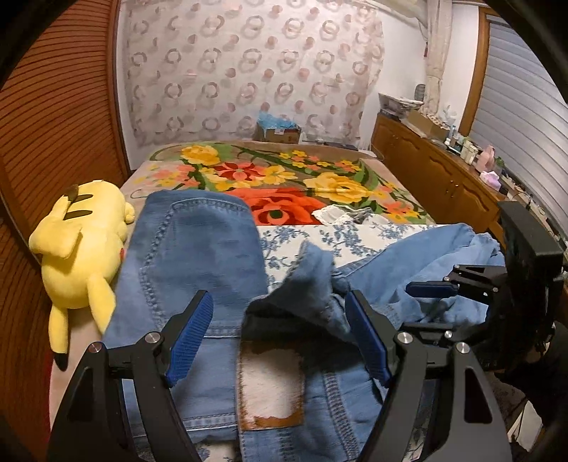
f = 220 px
Q: is the blue-flowered sheet at 320,238 more distant from the lens than the floral blanket at 284,178
A: No.
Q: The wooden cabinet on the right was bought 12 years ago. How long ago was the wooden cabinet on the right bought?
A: 12 years ago
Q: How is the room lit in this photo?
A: The room is brightly lit, with light coming through the curtain at the back.
Q: Estimate how far from the lens the wooden cabinet at 444,185 is. Measure in meters.
A: 1.159 meters.
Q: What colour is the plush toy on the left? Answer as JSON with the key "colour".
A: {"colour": "yellow"}
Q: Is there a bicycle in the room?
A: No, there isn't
